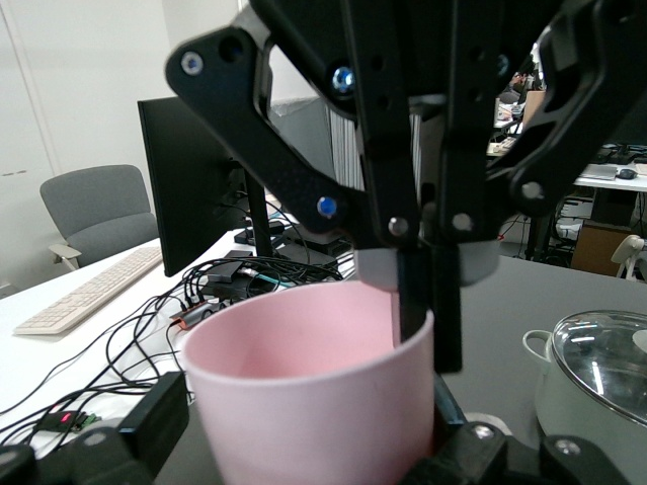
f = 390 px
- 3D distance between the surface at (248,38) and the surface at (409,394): 0.102 m
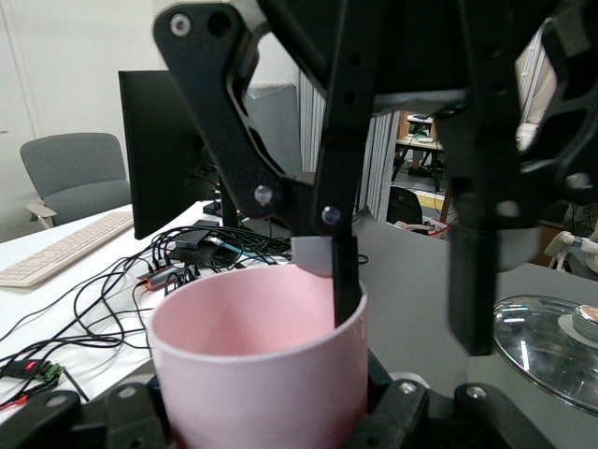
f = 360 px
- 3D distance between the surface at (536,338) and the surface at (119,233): 1.049 m
